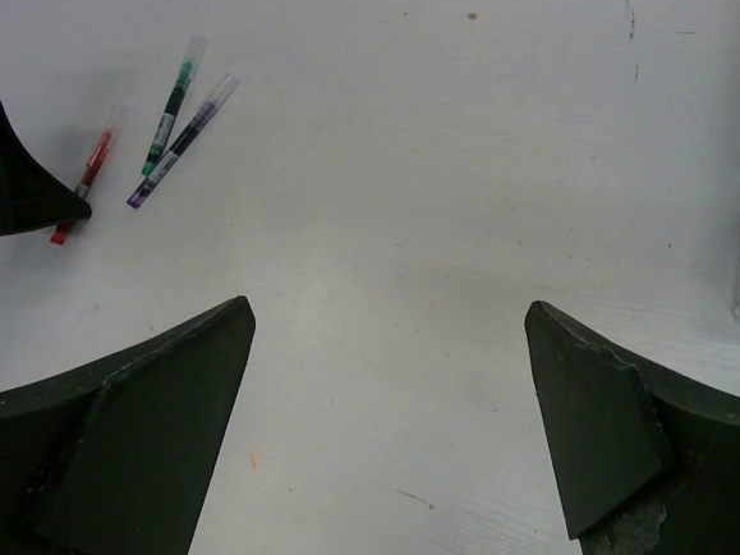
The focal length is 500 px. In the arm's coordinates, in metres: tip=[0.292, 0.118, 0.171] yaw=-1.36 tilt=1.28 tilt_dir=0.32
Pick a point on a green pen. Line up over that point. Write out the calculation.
Green pen: at (197, 46)
Spot straight below the gripper: (492, 378)
Error right in the image ≈ -0.259 m
Error up in the image ≈ 0.311 m
Image right, in the arm's axes = (cos(yaw), sin(yaw)) = (cos(-1.36), sin(-1.36)) = (0.209, -0.978)
Image up, in the arm's axes = (-sin(yaw), cos(yaw)) = (0.978, 0.209)
Move = error right * image right + error up * image up = -0.259 * (0.209, -0.978) + 0.311 * (0.978, 0.209) = (0.250, 0.318) m
New position = tip + move = (0.292, 0.118) + (0.250, 0.318) = (0.542, 0.436) m
Length of the move = sqrt(0.250^2 + 0.318^2) = 0.405 m
Lined up already (within 0.02 m)? 0.405 >= 0.02, so no
